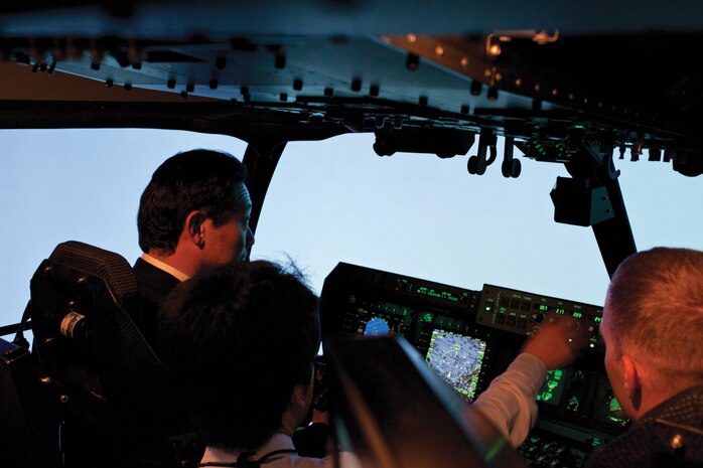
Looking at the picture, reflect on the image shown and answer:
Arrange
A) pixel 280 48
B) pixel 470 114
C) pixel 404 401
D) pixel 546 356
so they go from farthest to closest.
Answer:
pixel 546 356 > pixel 470 114 > pixel 280 48 > pixel 404 401

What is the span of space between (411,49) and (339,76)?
30 cm

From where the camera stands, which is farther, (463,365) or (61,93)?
(61,93)

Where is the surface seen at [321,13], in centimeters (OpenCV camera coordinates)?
(-3, -21, 64)

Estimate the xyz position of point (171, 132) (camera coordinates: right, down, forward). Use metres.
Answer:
(-0.88, -0.50, 3.37)

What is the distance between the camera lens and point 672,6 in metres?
0.60

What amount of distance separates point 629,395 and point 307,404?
569mm

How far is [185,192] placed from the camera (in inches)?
77.2

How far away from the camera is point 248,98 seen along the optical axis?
5.33ft

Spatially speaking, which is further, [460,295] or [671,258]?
[460,295]

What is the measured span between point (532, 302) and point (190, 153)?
112 centimetres

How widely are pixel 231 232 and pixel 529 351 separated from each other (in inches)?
36.1

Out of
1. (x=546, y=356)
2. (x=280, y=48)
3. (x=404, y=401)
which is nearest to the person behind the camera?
(x=404, y=401)

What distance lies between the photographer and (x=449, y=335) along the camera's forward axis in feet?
7.45

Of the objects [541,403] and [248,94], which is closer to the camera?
[248,94]

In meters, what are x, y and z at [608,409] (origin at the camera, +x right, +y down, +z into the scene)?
(0.74, 0.51, 1.98)

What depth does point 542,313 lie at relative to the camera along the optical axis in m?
2.04

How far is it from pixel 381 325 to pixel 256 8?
1830 millimetres

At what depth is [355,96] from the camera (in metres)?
1.32

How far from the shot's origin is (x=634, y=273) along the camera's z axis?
1.13 m

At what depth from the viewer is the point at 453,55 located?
2.71ft

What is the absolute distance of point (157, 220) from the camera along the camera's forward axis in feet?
6.42

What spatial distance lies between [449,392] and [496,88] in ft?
1.45
